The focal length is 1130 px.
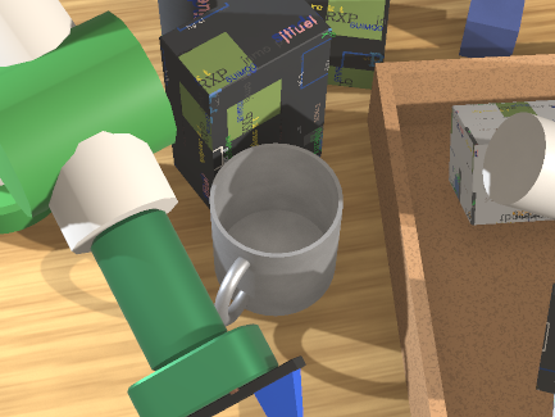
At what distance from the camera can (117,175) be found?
587 mm

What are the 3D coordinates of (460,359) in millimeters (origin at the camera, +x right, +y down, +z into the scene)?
(132, 109, 812)

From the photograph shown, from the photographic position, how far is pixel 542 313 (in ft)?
2.727

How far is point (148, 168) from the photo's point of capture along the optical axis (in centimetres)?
59.8

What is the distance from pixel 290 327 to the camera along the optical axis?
82.6 cm

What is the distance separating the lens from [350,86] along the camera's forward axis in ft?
3.076

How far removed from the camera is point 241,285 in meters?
0.804

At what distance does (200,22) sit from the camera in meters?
0.768

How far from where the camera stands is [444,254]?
0.856 metres

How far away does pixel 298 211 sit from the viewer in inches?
34.14
